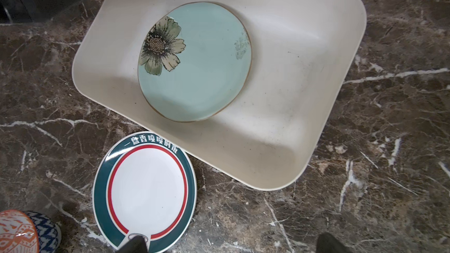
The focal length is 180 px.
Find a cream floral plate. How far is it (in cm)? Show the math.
Position in the image: (195, 57)
Opposite edges: (145, 96), (244, 27)
Size in the image = sqrt((244 - 145)**2 + (96 - 27)**2) = 121 px
Physical size ~ 20.1 cm
Distance from the camera = focal length * physical size / size in the image = 180 * 20.1 / 121 = 29.9 cm
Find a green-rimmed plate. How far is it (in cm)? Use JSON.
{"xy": [144, 185], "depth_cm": 29.5}
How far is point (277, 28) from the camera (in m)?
0.297
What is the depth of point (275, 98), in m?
0.282
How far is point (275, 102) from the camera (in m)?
0.281
